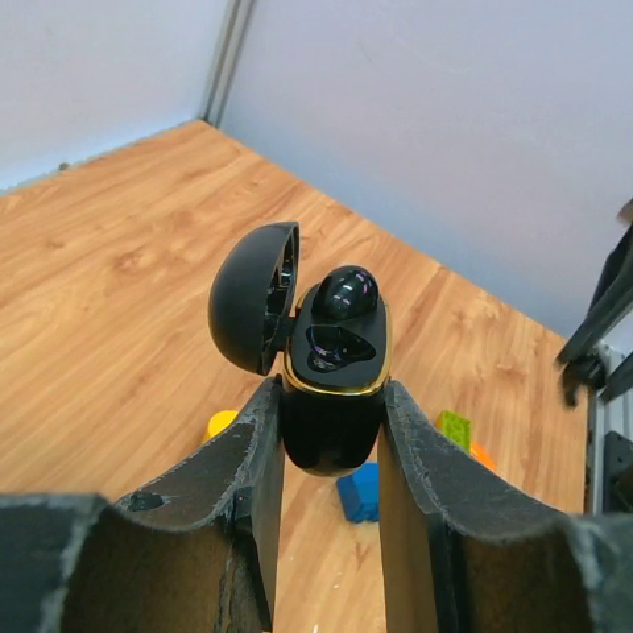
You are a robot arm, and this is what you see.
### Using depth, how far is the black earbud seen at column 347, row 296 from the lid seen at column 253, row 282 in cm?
2.0 centimeters.

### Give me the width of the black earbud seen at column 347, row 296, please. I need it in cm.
1.3 centimeters.

